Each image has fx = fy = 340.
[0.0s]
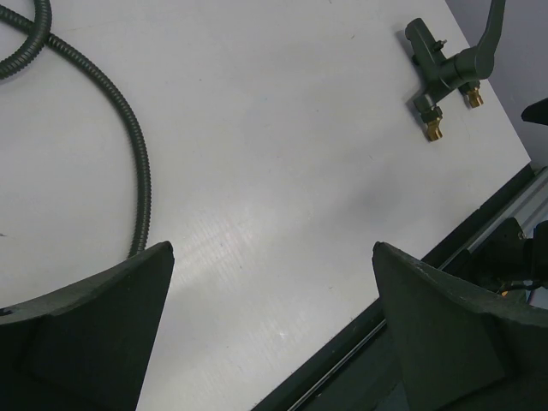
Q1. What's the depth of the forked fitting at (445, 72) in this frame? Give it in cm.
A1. 52.6 centimetres

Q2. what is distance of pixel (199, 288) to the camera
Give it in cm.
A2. 35.5 centimetres

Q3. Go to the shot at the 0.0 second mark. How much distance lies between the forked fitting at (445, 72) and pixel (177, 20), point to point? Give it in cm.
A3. 40.7 centimetres

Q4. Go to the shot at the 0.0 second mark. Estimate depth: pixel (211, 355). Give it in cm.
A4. 34.6 centimetres

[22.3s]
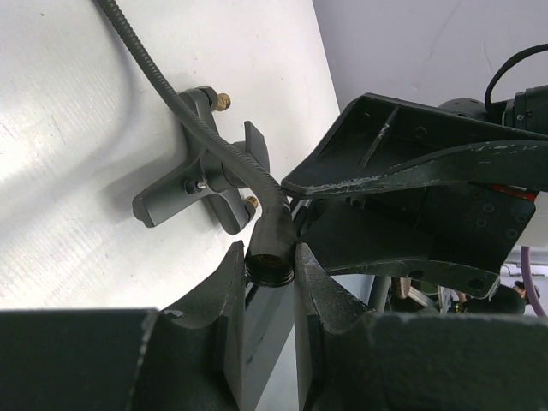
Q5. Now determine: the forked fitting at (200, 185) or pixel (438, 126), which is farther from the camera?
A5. The forked fitting at (200, 185)

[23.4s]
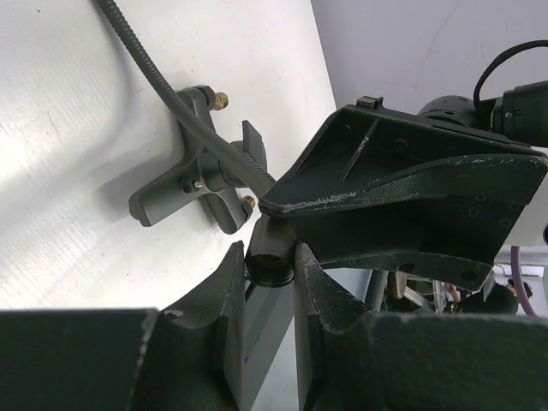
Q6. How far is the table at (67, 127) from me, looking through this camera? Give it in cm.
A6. 27.3 centimetres

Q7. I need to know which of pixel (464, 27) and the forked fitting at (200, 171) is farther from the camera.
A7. Pixel (464, 27)

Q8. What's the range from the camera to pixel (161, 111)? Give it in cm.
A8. 35.5 centimetres

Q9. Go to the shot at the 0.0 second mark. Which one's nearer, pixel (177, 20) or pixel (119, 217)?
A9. Pixel (119, 217)

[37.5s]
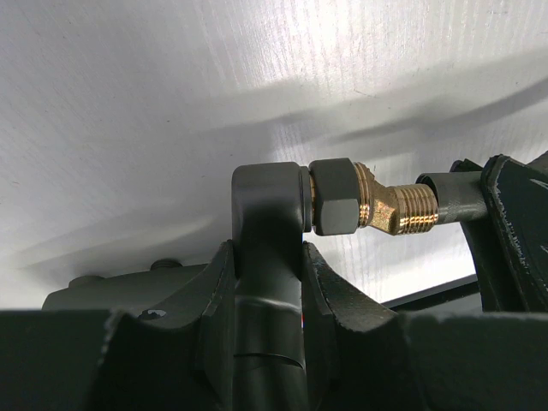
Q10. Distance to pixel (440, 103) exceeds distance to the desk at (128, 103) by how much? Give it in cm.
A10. 2.8 centimetres

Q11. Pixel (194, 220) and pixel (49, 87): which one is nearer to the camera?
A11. Pixel (49, 87)

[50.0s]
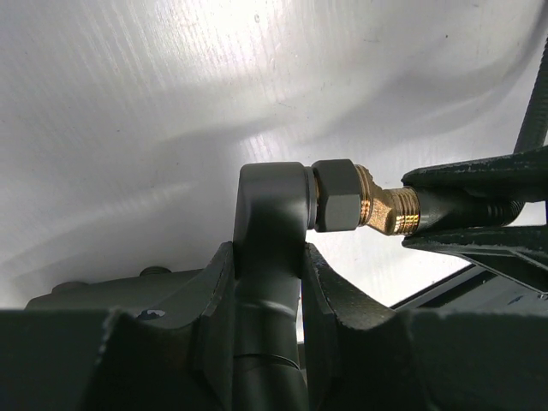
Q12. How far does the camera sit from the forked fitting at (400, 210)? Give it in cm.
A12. 13.2 centimetres

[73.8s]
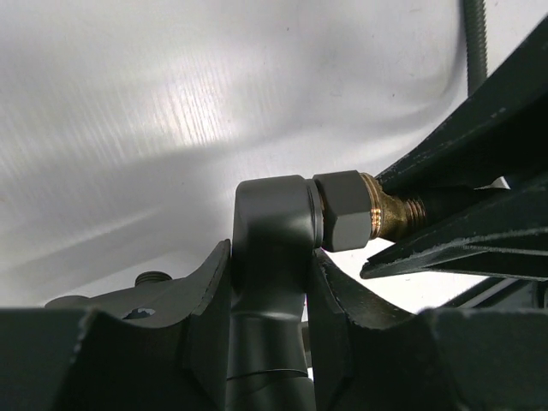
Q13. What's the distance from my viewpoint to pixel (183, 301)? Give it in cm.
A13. 8.4 centimetres

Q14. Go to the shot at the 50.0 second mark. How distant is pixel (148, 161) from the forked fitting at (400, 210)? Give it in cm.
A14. 11.8 centimetres

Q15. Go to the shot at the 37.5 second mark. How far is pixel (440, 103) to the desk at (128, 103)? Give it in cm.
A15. 13.3 centimetres

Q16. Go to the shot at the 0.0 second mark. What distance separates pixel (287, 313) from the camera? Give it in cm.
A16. 38.9 centimetres

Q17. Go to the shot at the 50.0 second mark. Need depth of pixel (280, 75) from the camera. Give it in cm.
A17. 16.4 centimetres

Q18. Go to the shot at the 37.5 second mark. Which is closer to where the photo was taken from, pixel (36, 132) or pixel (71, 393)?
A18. Pixel (71, 393)

